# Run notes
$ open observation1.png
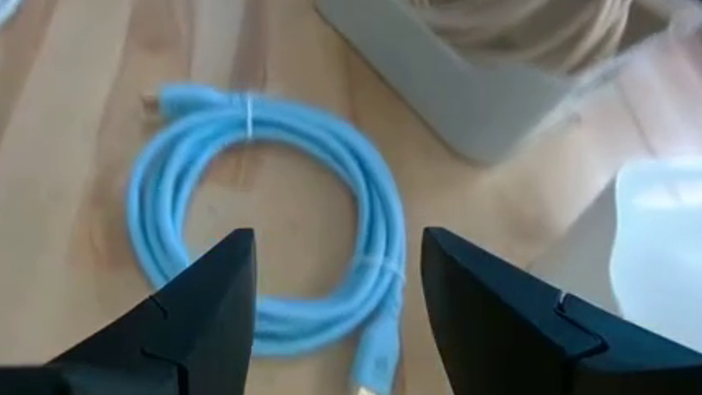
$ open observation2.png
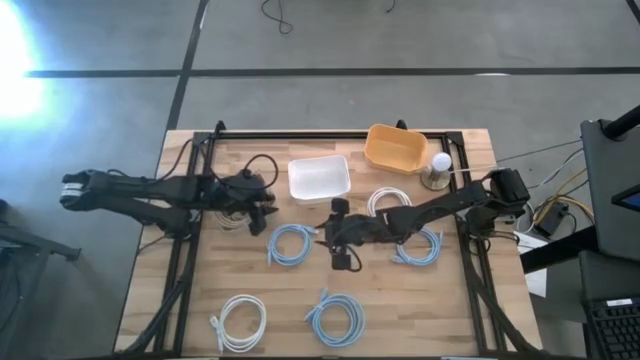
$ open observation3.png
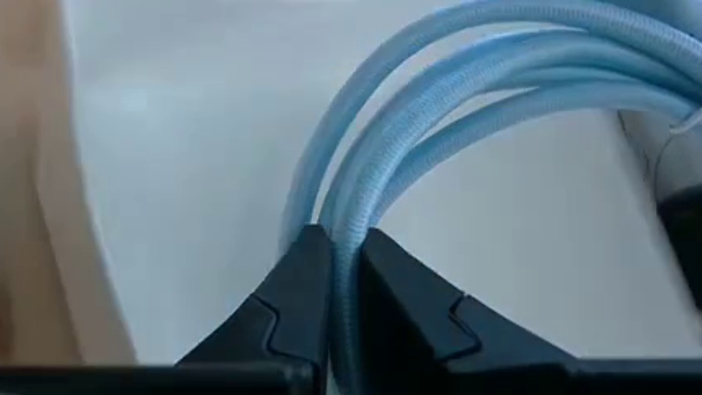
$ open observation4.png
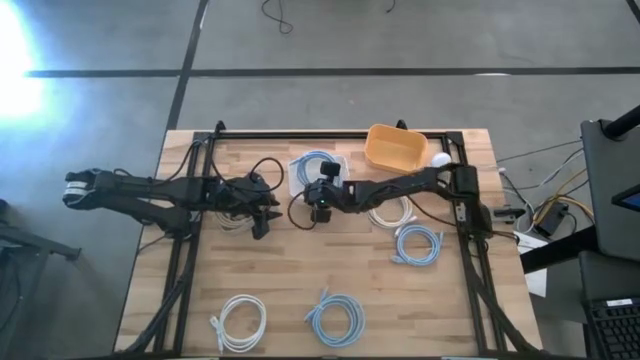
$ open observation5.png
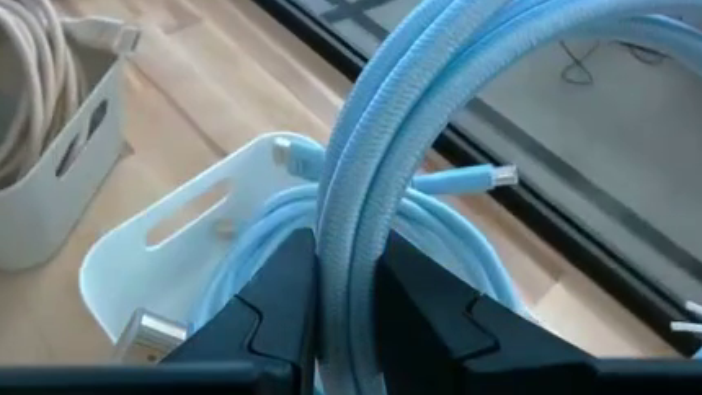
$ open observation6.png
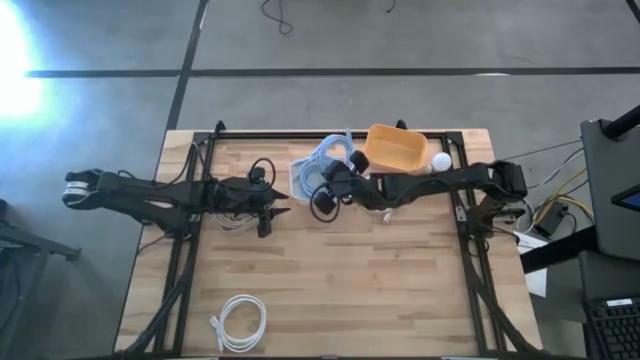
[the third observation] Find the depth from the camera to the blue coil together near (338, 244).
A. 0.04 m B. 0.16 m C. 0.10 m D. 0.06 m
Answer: C. 0.10 m
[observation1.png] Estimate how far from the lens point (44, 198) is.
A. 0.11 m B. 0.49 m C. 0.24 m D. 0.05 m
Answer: C. 0.24 m
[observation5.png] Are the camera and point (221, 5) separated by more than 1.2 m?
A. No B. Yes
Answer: A. No
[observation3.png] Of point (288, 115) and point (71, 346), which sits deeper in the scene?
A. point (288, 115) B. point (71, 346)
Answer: A. point (288, 115)
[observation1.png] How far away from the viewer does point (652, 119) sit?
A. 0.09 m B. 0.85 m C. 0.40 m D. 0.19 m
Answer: C. 0.40 m
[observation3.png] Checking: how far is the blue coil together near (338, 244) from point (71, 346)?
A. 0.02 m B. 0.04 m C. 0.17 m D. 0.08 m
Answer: D. 0.08 m
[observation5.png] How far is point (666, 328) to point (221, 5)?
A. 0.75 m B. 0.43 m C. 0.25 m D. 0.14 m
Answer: B. 0.43 m
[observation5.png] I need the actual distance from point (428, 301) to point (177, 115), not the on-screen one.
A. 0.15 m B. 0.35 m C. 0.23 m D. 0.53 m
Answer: B. 0.35 m
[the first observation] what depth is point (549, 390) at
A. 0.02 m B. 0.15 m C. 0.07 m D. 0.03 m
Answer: C. 0.07 m
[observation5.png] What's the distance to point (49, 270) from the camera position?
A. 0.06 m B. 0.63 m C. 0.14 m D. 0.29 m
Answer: D. 0.29 m
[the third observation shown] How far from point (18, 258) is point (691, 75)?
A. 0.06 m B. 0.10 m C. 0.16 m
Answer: C. 0.16 m
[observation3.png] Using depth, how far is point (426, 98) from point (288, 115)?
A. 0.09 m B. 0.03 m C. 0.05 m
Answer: A. 0.09 m
